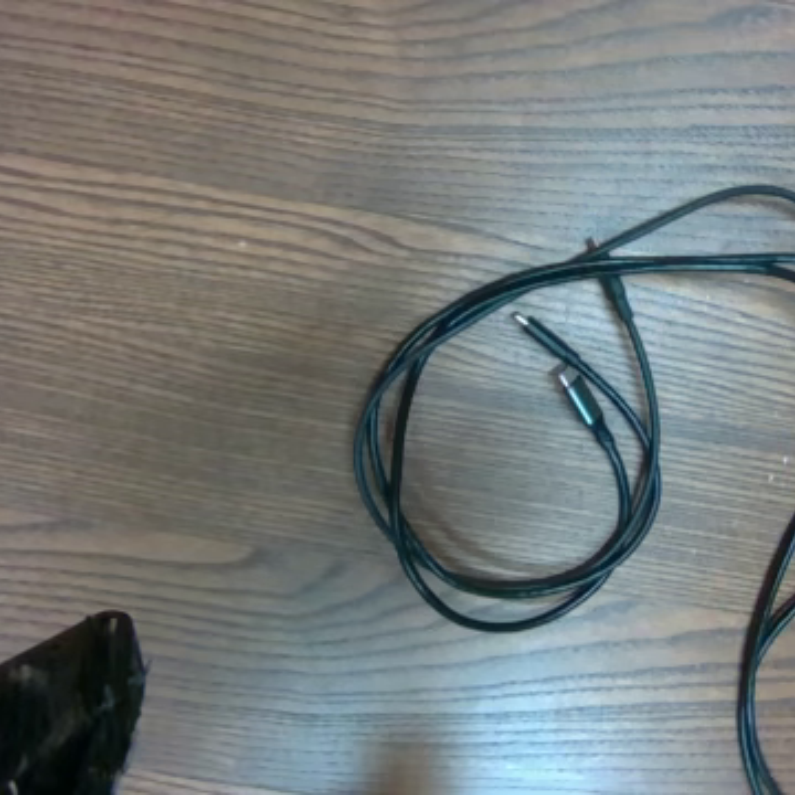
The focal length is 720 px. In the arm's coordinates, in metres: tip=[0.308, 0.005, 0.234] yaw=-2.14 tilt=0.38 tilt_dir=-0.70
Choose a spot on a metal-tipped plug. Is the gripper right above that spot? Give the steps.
Metal-tipped plug: pixel (575, 387)
Spot straight below the gripper: (466, 431)
Error right in the image: about 0.050 m
Error up in the image: about 0.022 m
Image right, in the arm's axes = (cos(yaw), sin(yaw)) = (cos(-2.14), sin(-2.14)) = (-0.539, -0.842)
Image up, in the arm's axes = (-sin(yaw), cos(yaw)) = (0.842, -0.539)
Move = error right * image right + error up * image up = 0.050 * (-0.539, -0.842) + 0.022 * (0.842, -0.539) = (-0.008, -0.054) m
New position = tip + move = (0.308, 0.005) + (-0.008, -0.054) = (0.300, -0.049) m
Length of the move = sqrt((-0.008)^2 + (-0.054)^2) = 0.055 m
Lined up (within 0.02 m)? 0.055 >= 0.02, so no
